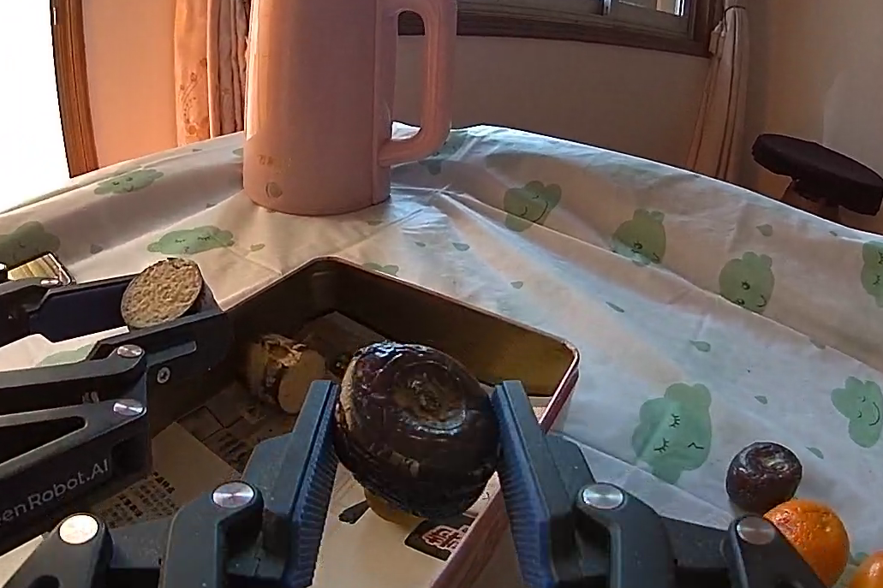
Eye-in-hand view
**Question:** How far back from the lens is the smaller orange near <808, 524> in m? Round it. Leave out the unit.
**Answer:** 0.14

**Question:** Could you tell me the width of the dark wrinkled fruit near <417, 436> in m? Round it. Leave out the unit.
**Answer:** 0.04

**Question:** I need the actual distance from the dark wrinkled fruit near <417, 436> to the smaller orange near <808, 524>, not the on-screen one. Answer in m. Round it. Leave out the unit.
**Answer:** 0.17

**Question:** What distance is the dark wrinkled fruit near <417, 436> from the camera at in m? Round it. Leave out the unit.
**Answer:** 0.10

